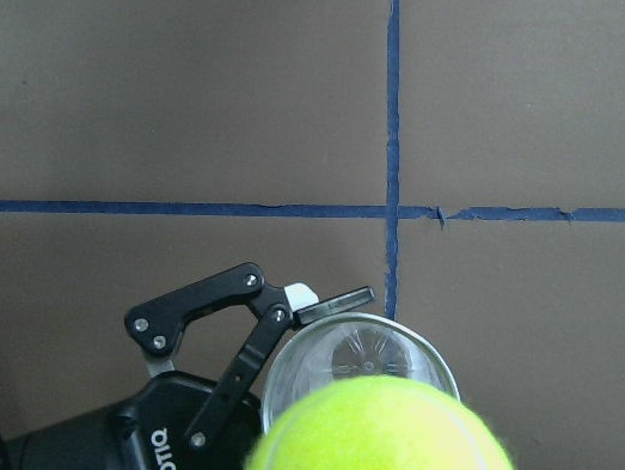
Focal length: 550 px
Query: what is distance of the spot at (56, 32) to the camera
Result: around 19.1 in
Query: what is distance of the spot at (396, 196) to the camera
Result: around 17.0 in
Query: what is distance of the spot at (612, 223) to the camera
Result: around 16.1 in
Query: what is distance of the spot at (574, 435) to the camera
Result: around 15.4 in
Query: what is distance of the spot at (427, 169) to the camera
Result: around 17.0 in
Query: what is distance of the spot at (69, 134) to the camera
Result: around 18.6 in
